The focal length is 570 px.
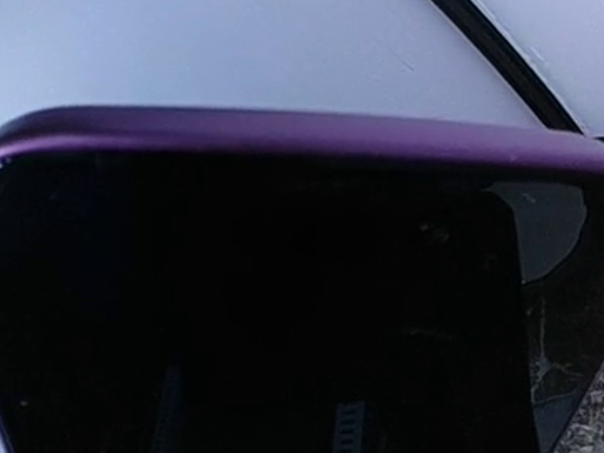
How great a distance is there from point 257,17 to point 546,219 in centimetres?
65.3

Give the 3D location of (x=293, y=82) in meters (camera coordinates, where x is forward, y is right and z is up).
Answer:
(0.670, -0.009, 0.172)

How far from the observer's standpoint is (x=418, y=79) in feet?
2.373

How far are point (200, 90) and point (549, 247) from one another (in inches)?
24.31

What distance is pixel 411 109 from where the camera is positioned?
72.1 centimetres

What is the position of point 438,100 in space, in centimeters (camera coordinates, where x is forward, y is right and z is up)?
(73.3, 18.2, 16.6)

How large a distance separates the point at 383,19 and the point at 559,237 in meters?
0.708

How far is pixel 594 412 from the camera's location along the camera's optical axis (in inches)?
18.65

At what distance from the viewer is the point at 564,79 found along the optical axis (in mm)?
713

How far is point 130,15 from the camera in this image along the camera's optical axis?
0.605 meters

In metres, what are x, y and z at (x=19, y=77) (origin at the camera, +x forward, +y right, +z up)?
(0.568, -0.314, 0.166)

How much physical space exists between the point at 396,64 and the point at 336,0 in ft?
0.368

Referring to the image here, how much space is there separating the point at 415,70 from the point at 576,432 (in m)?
0.480

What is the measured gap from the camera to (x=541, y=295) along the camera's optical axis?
0.059 m

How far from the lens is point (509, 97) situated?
77.1 cm

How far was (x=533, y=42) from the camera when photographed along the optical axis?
0.699 m

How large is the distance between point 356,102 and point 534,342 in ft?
2.153

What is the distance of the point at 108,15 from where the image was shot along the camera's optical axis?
0.596 meters
